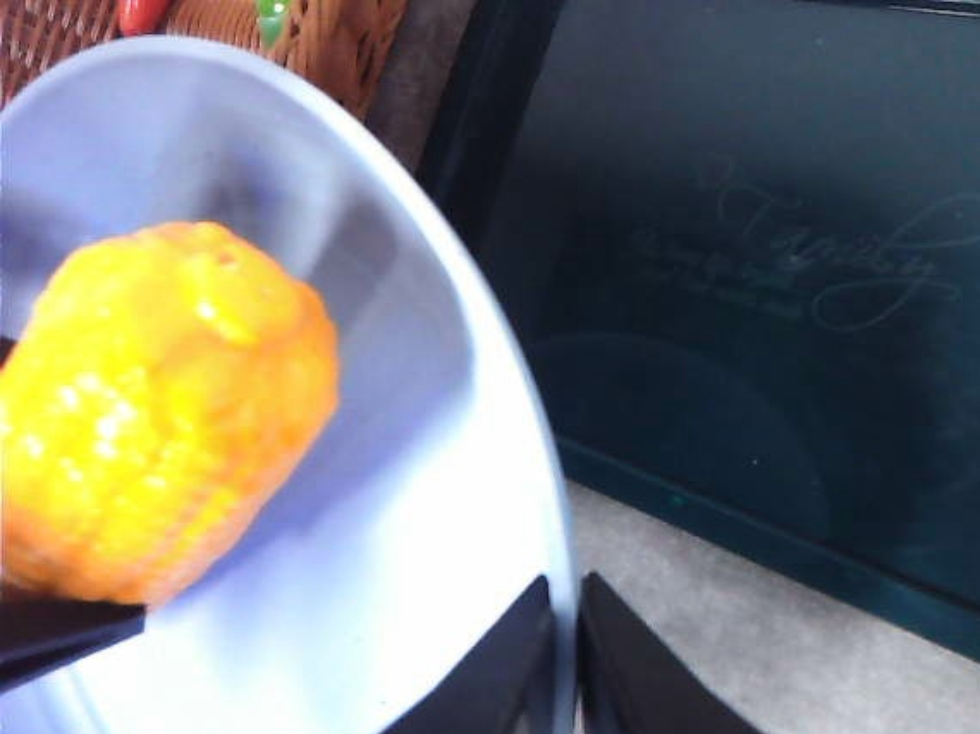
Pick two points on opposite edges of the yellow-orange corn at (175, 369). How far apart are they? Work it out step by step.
Actual size ≈ 7.2 cm
Endpoints: (20, 583), (261, 251)
Size in the image = √((261 - 20)² + (583 - 251)²) = 410 px
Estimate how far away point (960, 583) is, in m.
0.185
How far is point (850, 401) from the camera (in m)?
0.201
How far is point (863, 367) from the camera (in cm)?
20.1
